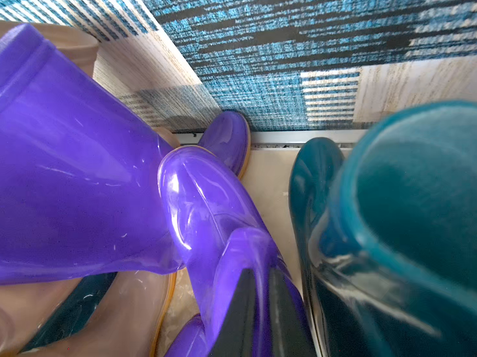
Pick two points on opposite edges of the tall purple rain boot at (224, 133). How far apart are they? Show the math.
Actual span ≈ 8.1 cm
Edges: (211, 123), (249, 153)
Apparent span = √((249 − 211)² + (153 − 123)²) = 48 px
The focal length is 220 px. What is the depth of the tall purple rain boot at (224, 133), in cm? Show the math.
Distance from the camera = focal length × actual span ÷ apparent span = 220 × 8.1 ÷ 48 = 37.1 cm
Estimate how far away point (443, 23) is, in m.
0.198
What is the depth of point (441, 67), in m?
0.238
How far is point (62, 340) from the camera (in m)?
0.213
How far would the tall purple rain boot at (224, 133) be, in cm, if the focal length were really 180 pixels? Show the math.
Distance from the camera = focal length × actual span ÷ apparent span = 180 × 8.1 ÷ 48 = 30.4 cm
